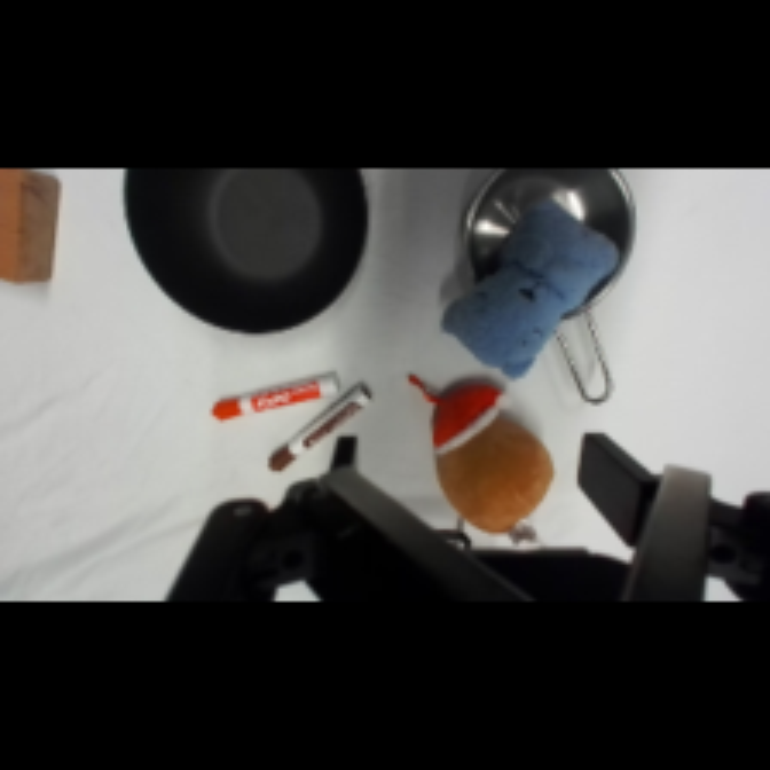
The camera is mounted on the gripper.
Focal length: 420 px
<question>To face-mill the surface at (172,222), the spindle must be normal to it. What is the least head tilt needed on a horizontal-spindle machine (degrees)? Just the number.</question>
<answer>26</answer>
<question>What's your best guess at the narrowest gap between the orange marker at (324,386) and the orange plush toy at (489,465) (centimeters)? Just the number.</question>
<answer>7.0</answer>
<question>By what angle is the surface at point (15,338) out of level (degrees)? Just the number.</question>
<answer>0</answer>
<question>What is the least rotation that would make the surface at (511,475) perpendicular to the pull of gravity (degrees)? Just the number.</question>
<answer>20</answer>
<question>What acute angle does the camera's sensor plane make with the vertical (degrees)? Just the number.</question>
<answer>74</answer>
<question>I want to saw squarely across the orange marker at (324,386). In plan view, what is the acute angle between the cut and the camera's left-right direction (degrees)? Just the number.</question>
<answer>80</answer>
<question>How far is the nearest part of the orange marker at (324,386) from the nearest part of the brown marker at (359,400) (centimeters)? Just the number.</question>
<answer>0.9</answer>
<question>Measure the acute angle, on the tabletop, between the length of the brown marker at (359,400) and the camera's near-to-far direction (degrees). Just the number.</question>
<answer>55</answer>
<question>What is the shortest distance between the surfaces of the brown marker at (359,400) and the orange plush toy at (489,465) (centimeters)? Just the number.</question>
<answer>4.2</answer>
